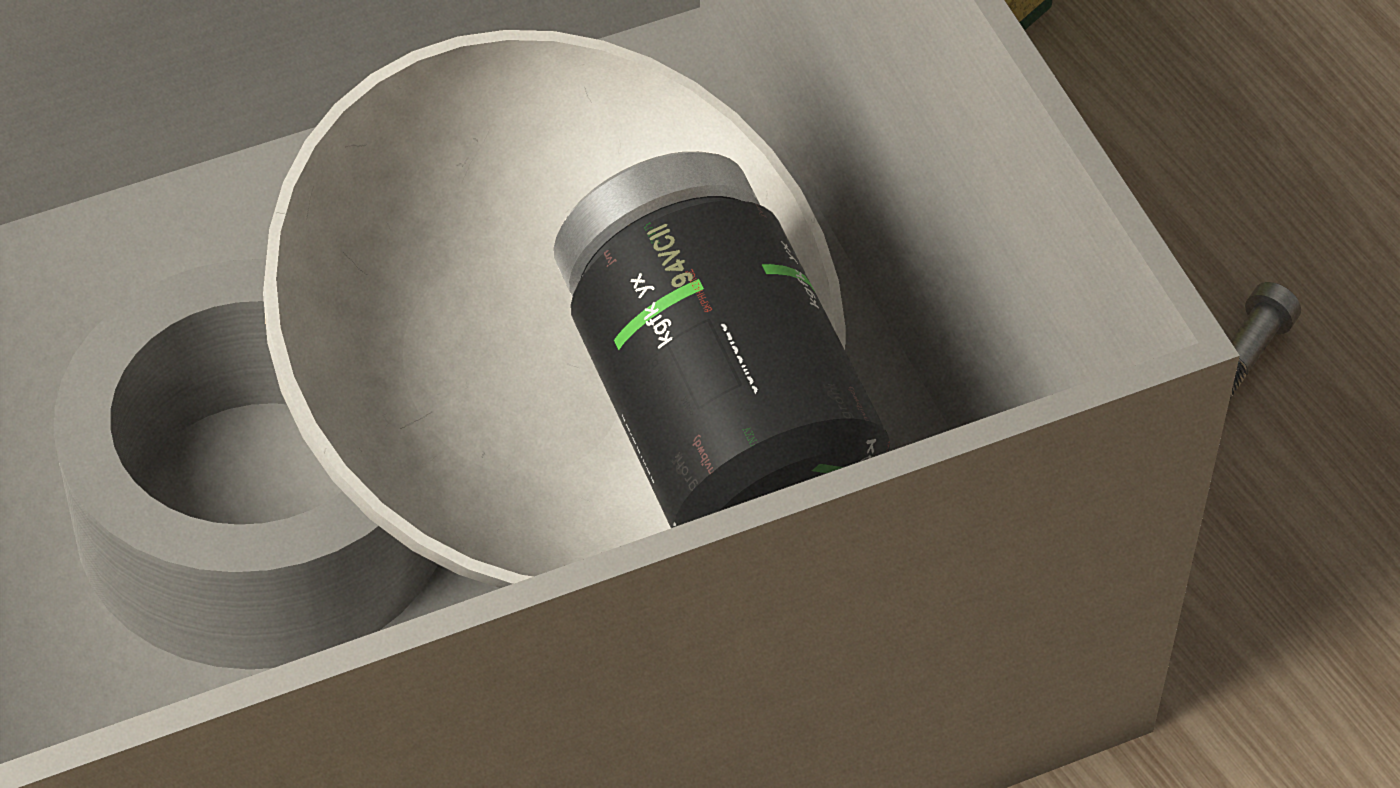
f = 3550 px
distance camera to the jar at (710,336) - 0.890 metres.
the bowl at (475,296) ↔ the jar at (710,336) distance - 0.111 metres.
the bowl at (475,296) camera depth - 0.979 metres.
closer: pixel (335,709) or pixel (1298,163) - Pixel (335,709).
camera range to pixel (849,249) - 1.065 metres.
depth to pixel (901,750) - 0.920 metres.
3D distance between pixel (1298,163) and pixel (901,750) - 0.276 metres.
